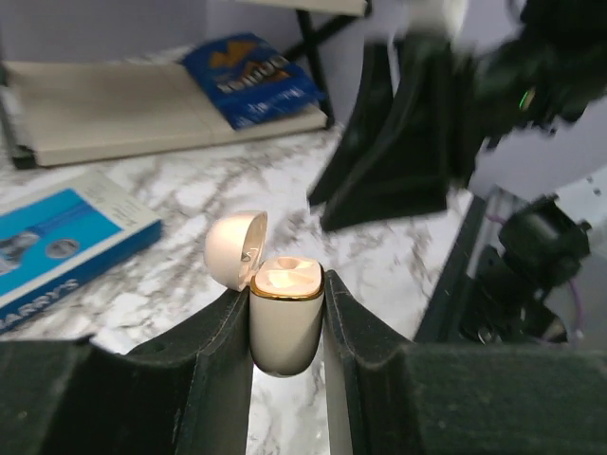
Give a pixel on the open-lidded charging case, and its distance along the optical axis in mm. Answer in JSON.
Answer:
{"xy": [285, 328], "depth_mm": 106}

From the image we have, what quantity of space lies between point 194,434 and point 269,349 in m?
0.043

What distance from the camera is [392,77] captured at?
0.787 feet

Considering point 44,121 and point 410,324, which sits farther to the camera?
point 44,121

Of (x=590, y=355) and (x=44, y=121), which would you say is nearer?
(x=590, y=355)

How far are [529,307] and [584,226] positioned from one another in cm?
14.3

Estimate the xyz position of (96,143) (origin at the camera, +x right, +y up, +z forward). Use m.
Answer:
(-0.274, 0.115, 0.481)

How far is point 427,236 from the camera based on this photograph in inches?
22.52

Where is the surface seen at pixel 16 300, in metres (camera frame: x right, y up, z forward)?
(-0.242, -0.057, 0.307)

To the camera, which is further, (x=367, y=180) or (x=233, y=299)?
(x=367, y=180)

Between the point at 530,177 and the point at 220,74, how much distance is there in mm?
606

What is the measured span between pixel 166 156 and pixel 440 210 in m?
0.433

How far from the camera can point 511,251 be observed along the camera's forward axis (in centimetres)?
44.7

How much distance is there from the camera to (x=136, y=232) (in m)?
0.390

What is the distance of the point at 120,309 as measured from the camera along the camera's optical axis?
1.176 ft

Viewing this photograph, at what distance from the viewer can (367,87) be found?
0.244 meters

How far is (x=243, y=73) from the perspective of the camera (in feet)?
2.191

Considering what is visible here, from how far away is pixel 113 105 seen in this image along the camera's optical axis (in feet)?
1.820
